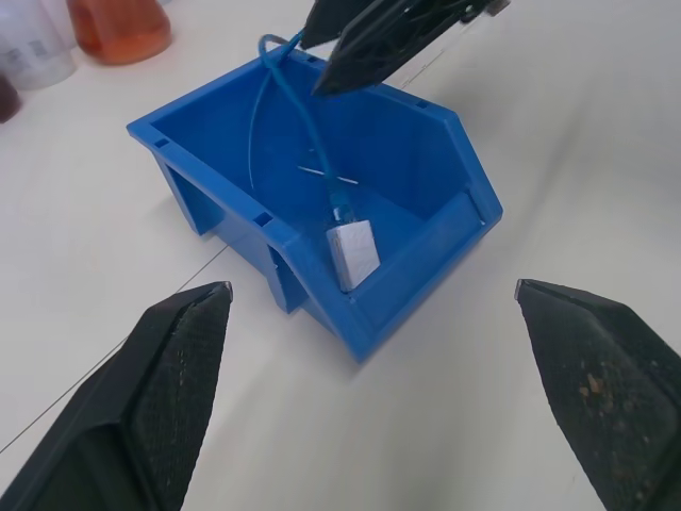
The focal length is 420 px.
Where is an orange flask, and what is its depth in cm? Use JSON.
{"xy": [117, 31], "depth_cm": 43.7}
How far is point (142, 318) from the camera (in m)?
0.077
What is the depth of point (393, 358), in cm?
22.0
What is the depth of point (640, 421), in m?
0.062
